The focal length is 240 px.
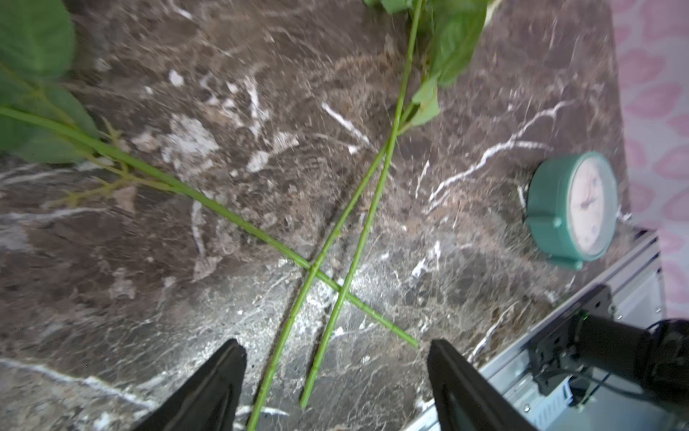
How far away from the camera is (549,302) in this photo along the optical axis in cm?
32.8

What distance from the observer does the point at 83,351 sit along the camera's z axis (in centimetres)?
13.9

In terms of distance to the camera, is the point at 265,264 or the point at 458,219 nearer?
the point at 265,264

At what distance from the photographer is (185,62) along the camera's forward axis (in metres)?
0.16

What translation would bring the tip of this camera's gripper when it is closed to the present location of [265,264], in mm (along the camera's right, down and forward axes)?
(-53, -16, 84)

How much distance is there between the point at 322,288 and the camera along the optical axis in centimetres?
19.7

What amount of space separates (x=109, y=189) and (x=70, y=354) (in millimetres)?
91

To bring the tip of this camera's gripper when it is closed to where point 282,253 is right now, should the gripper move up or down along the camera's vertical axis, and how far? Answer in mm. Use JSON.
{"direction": "up", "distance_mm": 23}

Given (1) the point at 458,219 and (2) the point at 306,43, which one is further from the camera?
(1) the point at 458,219

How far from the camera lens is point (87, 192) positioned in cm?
13.8

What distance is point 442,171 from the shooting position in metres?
0.25

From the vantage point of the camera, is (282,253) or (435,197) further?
(435,197)

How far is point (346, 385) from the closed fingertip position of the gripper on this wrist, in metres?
0.14

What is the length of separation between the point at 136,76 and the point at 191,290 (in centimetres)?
13.0

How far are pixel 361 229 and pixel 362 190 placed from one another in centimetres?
3.2

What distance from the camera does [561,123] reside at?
0.33 metres

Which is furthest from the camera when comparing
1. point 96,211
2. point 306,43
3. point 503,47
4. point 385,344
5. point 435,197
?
point 503,47

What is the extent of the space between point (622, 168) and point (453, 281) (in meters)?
0.42

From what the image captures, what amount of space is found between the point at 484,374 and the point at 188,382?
1.069 ft

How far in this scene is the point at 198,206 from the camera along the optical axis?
0.16 metres

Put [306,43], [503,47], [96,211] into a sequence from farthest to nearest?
[503,47] > [306,43] > [96,211]

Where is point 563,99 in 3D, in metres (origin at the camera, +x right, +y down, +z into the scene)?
(0.317, -0.150, 0.335)

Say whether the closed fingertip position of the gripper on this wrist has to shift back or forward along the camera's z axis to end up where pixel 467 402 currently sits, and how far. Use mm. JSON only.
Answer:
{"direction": "back", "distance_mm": 21}

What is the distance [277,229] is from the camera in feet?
0.60

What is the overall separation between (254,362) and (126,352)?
0.255ft

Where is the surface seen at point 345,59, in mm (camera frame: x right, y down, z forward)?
(8, -122, 203)

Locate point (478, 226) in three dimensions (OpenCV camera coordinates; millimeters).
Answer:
(158, 12, 269)
